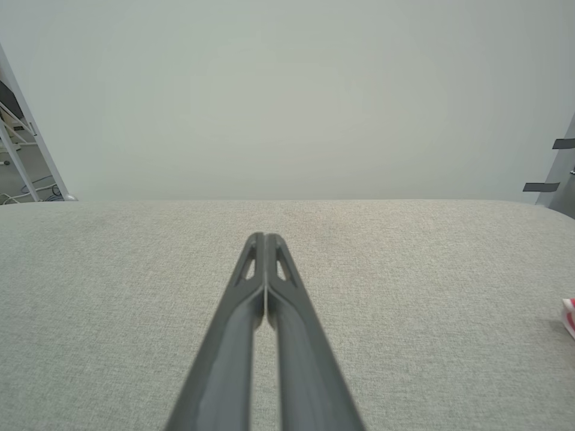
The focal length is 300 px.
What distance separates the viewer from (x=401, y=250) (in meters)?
0.346

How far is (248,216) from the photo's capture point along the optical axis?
0.420 m

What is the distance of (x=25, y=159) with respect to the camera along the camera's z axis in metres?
1.914

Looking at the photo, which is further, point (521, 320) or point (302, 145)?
point (302, 145)

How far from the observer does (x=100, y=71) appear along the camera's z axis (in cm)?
59.1

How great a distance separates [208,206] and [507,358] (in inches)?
15.27

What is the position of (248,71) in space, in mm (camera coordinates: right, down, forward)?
(-76, -283, 568)

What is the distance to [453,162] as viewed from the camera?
0.634 metres

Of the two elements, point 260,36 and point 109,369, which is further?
point 260,36

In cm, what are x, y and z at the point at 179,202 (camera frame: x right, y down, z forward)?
(-18.1, -2.2, 47.8)

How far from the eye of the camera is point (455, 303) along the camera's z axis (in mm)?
280

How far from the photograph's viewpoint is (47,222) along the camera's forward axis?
1.381 ft

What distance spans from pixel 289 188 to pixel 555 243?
466 mm

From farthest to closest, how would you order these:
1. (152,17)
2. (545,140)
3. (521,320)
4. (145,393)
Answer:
(545,140) → (152,17) → (521,320) → (145,393)

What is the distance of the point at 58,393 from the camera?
20.5 centimetres

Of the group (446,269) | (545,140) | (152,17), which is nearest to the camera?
(446,269)

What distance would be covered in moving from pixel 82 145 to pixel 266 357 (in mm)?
752

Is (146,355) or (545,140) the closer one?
(146,355)

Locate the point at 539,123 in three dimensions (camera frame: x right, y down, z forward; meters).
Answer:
(0.465, -0.170, 0.577)

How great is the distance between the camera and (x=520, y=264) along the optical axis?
1.075ft

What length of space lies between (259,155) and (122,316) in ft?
1.551

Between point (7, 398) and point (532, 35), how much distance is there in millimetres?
819

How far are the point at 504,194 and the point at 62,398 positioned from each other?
0.801 m
